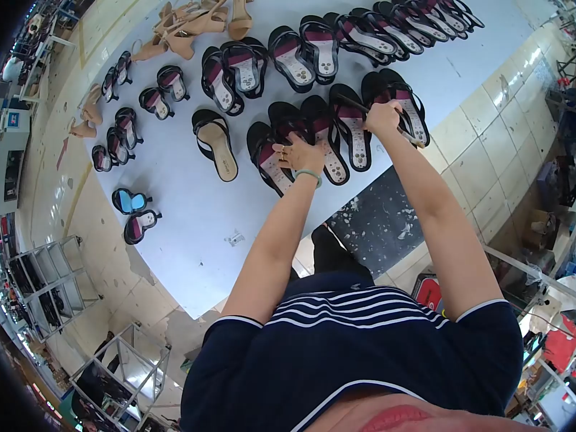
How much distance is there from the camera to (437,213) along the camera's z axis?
0.285 m

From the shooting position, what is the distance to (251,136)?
57.4 cm

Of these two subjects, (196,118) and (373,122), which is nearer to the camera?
(373,122)

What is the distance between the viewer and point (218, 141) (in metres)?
0.566

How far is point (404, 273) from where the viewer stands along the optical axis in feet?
4.382

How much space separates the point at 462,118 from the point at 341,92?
48.23 inches

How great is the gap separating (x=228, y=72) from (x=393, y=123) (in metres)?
0.425

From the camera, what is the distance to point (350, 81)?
20.68 inches

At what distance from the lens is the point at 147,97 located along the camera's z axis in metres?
0.569

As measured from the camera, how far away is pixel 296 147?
492 mm

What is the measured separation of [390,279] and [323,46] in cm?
141.2

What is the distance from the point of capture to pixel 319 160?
1.540 feet

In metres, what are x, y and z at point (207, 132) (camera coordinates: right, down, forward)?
(-0.244, -0.246, 0.595)

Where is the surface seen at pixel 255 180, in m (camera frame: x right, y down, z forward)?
(-0.092, -0.098, 0.610)

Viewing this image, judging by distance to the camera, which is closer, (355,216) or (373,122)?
(373,122)

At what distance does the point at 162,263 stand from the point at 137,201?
0.779ft

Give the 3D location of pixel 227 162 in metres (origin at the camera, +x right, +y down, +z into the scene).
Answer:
(-0.156, -0.135, 0.540)

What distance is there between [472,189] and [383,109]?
50.45 inches

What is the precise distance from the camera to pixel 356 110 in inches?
21.22

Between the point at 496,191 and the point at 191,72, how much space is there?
201.5cm
